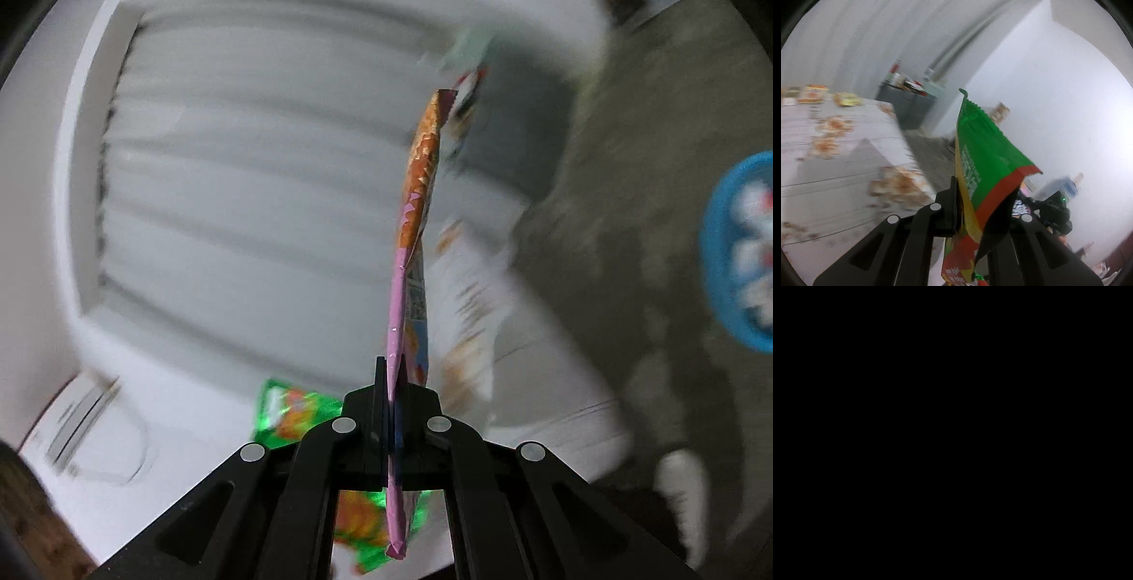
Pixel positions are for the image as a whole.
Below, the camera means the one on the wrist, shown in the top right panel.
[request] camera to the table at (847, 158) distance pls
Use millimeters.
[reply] I'd estimate 220 mm.
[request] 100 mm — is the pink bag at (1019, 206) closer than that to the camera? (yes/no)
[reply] no
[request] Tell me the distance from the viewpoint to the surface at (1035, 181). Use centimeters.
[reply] Roughly 147.4 cm.
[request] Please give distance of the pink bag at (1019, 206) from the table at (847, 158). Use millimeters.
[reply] I'd say 393 mm.
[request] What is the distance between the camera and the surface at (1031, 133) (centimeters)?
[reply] 146.8 cm, roughly.
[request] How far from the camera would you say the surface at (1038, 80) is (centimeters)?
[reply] The depth is 132.9 cm.
